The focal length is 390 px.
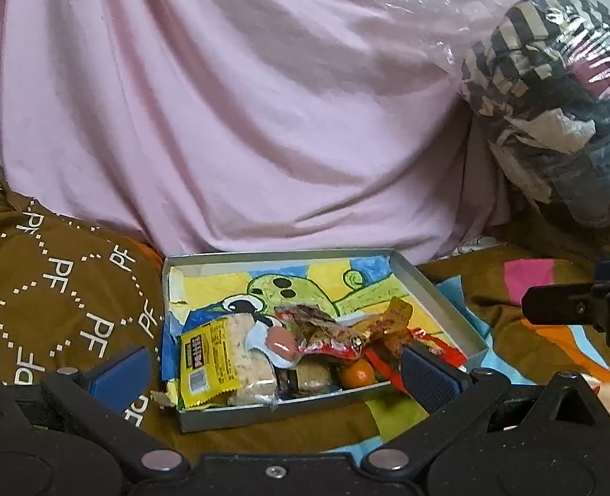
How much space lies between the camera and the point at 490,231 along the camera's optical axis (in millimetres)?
662

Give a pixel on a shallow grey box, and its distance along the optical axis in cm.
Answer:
[445,307], 48.4 cm

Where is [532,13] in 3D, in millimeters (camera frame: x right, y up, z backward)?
(316, 317, -390)

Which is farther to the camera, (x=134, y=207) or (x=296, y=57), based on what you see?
(x=296, y=57)

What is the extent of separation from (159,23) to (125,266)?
347 mm

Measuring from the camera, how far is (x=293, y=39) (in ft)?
1.639

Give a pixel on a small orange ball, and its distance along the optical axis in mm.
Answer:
(357, 372), 361 mm

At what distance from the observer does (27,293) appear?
0.271 m

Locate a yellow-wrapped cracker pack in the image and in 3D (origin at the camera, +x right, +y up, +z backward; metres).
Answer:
[215,359], at (-0.077, -0.097, -0.322)

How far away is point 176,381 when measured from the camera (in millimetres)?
315

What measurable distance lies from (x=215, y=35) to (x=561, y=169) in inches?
20.46

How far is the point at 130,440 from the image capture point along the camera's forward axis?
0.062 metres

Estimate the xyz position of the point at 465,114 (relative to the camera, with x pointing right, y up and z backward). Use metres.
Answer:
(0.298, 0.245, -0.644)

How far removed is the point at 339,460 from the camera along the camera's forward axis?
61 millimetres

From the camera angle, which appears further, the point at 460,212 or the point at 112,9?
the point at 460,212

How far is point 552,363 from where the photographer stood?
38.6 cm

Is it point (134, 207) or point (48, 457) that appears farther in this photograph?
point (134, 207)

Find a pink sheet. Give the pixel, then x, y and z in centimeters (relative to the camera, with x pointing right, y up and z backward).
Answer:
(220, 79), at (-11.1, 22.8, -48.1)

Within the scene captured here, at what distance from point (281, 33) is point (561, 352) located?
563 mm

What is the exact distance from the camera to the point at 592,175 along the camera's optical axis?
1.377 feet

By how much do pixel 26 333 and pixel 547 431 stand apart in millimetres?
335
